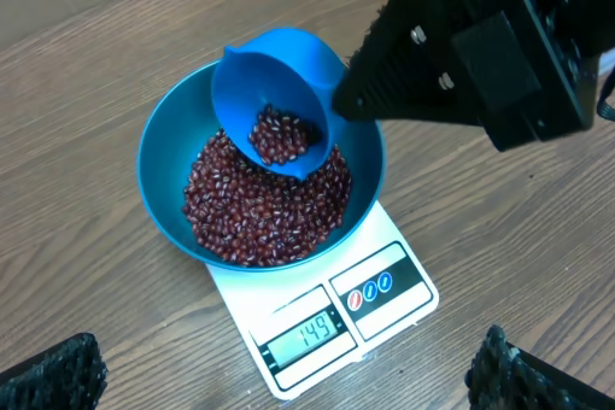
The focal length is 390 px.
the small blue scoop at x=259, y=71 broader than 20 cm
nope
